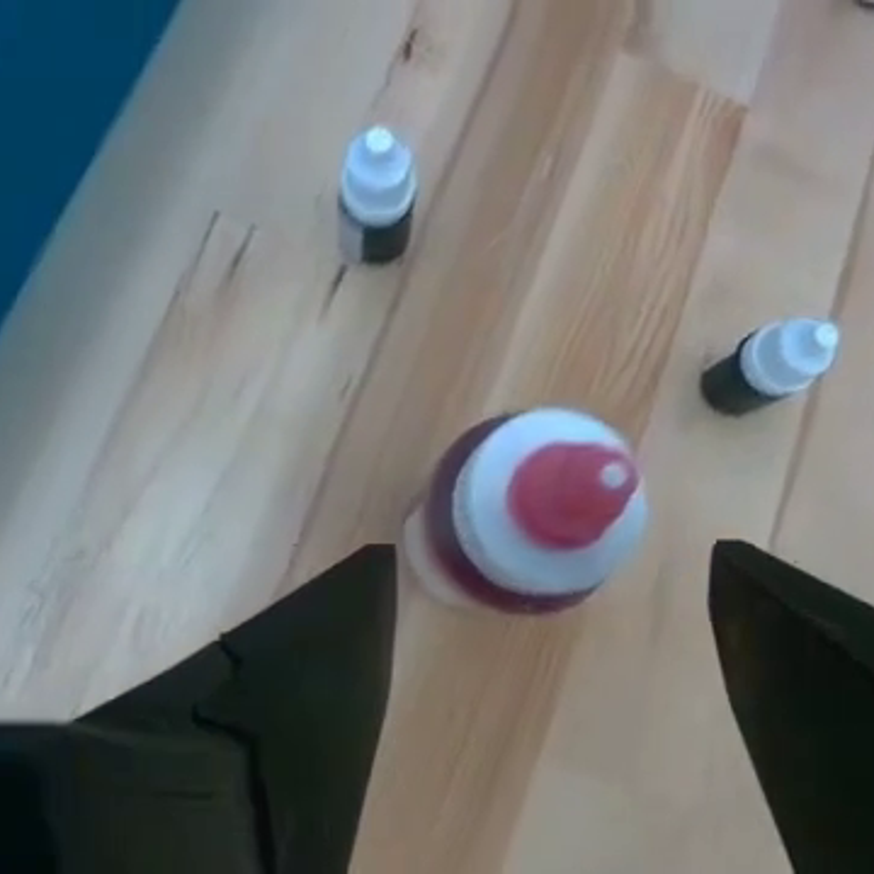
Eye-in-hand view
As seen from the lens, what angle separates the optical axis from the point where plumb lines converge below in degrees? 12
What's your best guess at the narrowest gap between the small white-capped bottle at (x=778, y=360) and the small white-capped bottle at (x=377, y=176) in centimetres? 8.9
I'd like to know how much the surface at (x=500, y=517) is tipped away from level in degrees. 44
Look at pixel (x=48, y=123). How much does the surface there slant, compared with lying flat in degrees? 82
